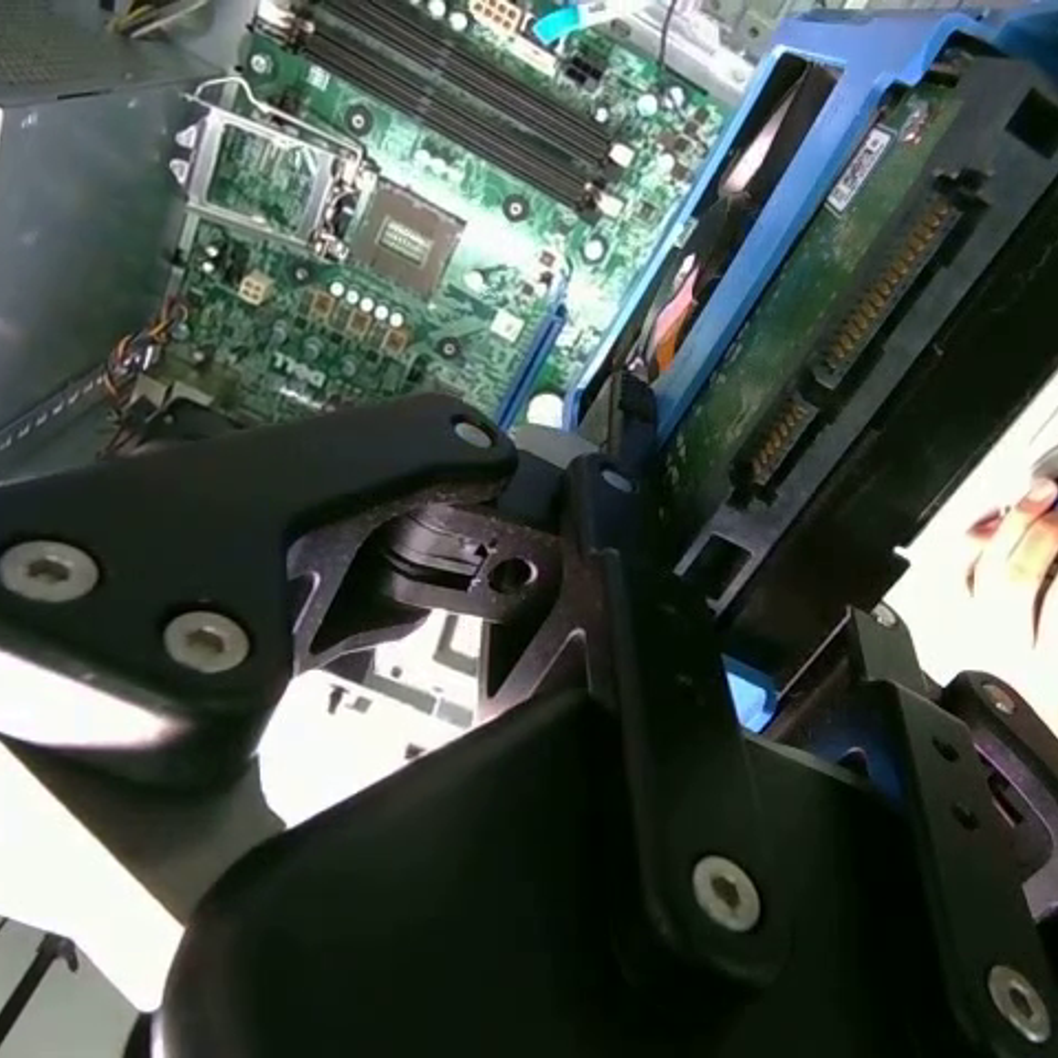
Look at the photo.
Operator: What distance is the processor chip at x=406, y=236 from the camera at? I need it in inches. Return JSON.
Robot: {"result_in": 15.6}
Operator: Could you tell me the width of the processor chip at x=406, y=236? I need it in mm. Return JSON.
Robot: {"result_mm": 41}
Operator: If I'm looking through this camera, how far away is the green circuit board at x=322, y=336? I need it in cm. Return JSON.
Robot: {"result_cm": 42.1}
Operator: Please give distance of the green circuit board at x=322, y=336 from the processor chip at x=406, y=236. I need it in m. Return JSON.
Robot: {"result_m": 0.066}
